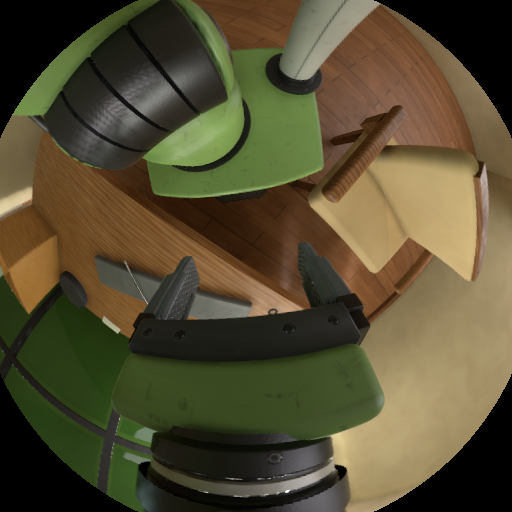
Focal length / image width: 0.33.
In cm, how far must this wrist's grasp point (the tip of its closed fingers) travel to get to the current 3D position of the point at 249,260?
121.1

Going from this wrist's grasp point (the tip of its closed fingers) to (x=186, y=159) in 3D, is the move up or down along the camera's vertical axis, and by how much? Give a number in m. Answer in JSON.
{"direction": "up", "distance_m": 0.109}

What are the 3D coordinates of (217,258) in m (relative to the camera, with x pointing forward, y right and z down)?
(0.502, -0.116, 0.008)

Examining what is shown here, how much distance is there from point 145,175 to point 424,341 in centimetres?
323.0

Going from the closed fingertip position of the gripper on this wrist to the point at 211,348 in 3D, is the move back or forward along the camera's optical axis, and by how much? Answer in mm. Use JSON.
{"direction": "back", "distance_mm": 100}

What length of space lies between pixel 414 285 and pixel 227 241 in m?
2.466

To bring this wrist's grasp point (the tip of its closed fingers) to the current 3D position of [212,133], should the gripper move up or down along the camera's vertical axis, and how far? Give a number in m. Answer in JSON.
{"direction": "up", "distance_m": 0.124}

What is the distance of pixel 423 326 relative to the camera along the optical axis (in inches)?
47.40

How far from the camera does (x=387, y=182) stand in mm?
505

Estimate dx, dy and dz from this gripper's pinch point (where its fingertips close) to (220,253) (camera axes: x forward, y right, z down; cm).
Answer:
(37.0, -10.2, -1.4)

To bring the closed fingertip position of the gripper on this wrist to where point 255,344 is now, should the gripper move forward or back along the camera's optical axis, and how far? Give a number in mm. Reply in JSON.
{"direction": "back", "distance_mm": 100}

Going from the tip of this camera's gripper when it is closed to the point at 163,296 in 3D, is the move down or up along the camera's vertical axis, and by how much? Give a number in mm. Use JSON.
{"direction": "down", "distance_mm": 20}

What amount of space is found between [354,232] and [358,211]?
103 mm

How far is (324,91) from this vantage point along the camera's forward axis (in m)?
0.729

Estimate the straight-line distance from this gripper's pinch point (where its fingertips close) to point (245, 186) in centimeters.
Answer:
13.9

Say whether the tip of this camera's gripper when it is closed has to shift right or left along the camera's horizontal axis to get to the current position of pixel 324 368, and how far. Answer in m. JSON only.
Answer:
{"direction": "right", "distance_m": 0.030}

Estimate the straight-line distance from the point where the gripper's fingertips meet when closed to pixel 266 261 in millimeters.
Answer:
1223

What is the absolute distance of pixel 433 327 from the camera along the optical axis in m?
1.071

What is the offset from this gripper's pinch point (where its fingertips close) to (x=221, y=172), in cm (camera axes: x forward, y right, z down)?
(7.3, -4.2, -12.9)

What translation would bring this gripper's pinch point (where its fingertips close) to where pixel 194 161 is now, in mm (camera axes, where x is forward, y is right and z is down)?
(9, -60, -112)
